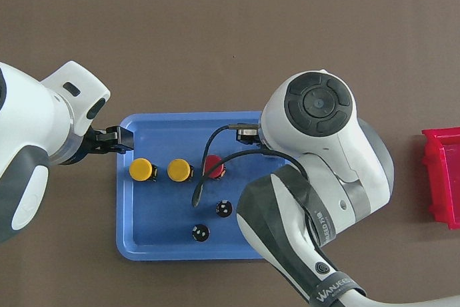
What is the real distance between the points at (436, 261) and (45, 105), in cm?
72.7
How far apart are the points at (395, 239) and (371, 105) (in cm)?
25.6
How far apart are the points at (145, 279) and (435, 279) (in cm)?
53.0
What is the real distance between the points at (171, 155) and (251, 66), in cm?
22.9
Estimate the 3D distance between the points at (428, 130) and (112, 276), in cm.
63.9
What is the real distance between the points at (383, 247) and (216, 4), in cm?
55.8
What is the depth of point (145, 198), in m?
0.847
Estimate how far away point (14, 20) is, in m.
0.883
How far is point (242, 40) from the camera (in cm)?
88.3
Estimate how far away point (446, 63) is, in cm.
87.8
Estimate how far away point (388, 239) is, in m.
0.839
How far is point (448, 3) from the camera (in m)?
0.888
